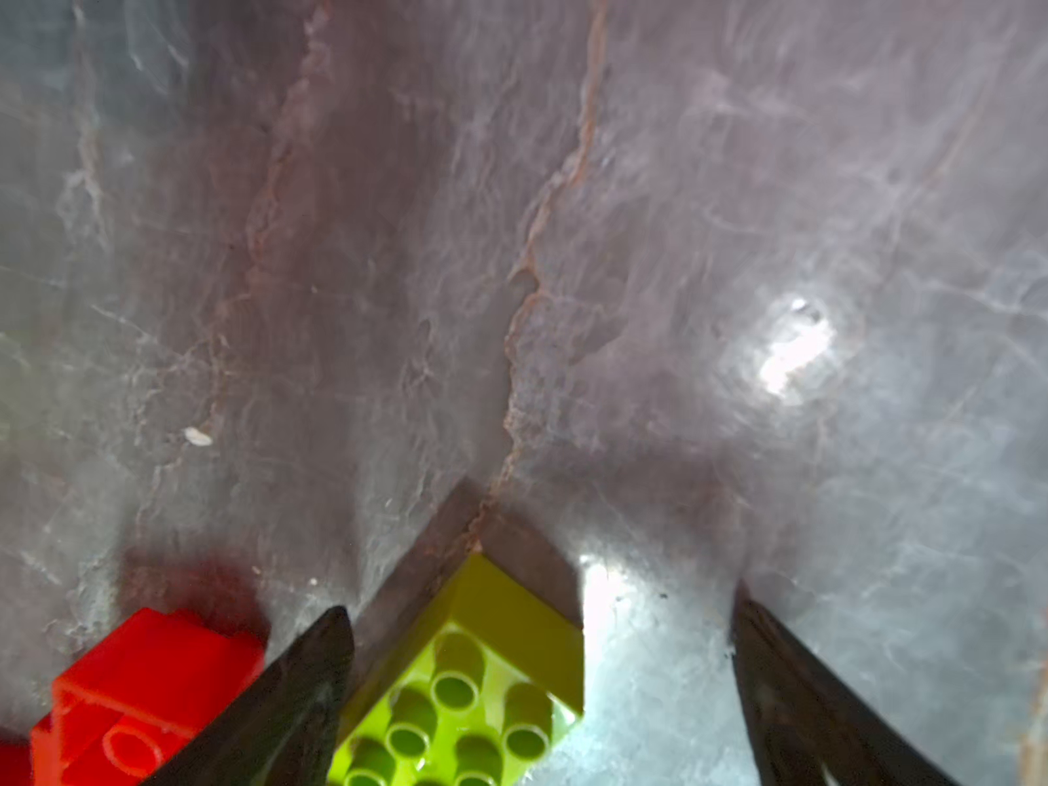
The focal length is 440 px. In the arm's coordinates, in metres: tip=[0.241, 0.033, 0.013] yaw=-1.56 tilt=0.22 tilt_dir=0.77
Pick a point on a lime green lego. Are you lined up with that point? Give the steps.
Lime green lego: at (472, 699)
Spot straight below the gripper: (531, 634)
Offset right in the image ≈ -0.009 m
Offset up in the image ≈ 0.001 m
Image right, in the arm's axes = (cos(yaw), sin(yaw)) = (cos(-1.56), sin(-1.56)) = (0.011, -1.000)
Image up, in the arm's axes = (-sin(yaw), cos(yaw)) = (1.000, 0.011)
Move = offset right * image right + offset up * image up = -0.009 * (0.011, -1.000) + 0.001 * (1.000, 0.011) = (0.001, 0.009) m
New position = tip + move = (0.241, 0.033) + (0.001, 0.009) = (0.242, 0.042) m
Distance to move = sqrt(0.001^2 + 0.009^2) = 0.009 m
Lined up (within 0.02 m)? 0.009 < 0.02, so yes
